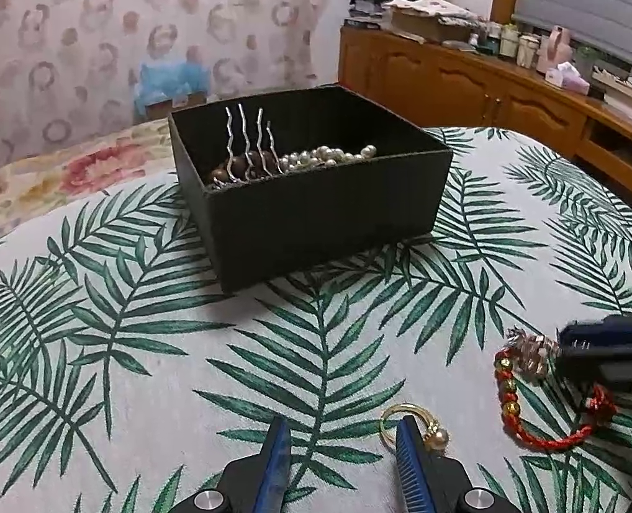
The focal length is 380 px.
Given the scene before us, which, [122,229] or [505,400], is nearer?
[505,400]

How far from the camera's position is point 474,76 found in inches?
52.35

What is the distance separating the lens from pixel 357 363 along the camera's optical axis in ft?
0.494

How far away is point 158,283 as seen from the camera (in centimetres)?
18.5

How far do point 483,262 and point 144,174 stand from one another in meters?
0.915

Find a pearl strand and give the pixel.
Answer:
[330,156]

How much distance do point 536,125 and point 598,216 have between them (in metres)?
1.123

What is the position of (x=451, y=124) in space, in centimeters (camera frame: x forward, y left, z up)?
(151.4, -56.3, 59.3)

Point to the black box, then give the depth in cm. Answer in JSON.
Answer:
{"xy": [327, 214], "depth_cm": 17.6}

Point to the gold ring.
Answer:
(437,440)

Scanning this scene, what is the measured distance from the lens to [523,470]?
0.112 meters

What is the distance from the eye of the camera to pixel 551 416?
129mm

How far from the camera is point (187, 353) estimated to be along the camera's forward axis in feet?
0.501

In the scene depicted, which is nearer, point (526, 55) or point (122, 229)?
point (122, 229)

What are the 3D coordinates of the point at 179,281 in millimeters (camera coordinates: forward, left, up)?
(186, 69, -11)

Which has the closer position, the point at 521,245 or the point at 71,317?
the point at 71,317

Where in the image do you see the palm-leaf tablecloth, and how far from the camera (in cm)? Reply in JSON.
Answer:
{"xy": [110, 357], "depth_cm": 15.0}

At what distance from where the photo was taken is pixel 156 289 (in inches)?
7.20

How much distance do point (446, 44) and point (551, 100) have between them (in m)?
0.591

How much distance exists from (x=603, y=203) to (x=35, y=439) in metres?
0.451

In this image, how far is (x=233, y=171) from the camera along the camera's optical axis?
0.702 feet
